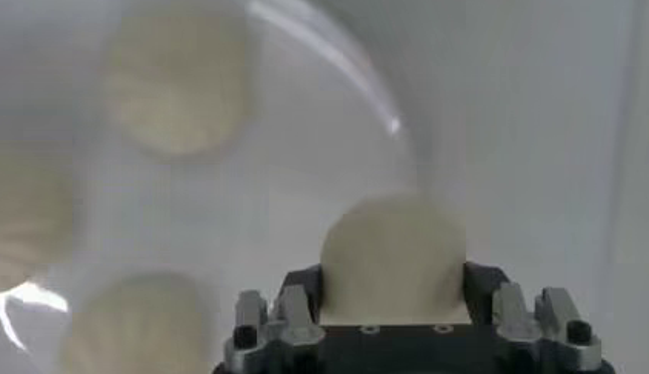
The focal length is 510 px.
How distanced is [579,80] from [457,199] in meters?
0.15

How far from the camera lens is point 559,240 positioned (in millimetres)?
409

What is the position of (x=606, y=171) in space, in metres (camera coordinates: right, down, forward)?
(0.236, -0.013, 0.403)

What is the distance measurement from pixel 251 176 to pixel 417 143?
124 millimetres

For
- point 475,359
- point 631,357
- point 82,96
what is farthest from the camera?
point 631,357

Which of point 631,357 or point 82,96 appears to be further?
point 631,357

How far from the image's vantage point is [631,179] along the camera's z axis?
1.238ft

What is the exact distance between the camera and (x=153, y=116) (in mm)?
320

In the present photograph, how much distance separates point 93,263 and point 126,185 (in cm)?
5.1

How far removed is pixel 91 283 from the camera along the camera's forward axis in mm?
321

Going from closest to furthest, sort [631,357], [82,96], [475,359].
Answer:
1. [475,359]
2. [82,96]
3. [631,357]

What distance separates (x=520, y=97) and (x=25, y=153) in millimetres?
344

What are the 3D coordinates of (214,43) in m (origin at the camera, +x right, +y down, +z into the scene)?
(-0.069, -0.090, 0.322)

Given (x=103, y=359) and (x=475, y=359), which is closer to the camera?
(x=475, y=359)

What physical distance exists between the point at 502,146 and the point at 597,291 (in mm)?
139

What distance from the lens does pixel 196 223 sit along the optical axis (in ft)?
1.10

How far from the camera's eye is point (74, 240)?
31.7 cm

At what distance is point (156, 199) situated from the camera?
327 millimetres

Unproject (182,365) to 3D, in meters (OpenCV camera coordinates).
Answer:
(-0.089, 0.113, 0.336)

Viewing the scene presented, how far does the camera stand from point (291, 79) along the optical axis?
0.33m

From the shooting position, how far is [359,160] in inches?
13.52

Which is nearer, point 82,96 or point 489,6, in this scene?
point 82,96

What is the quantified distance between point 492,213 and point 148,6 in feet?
0.94
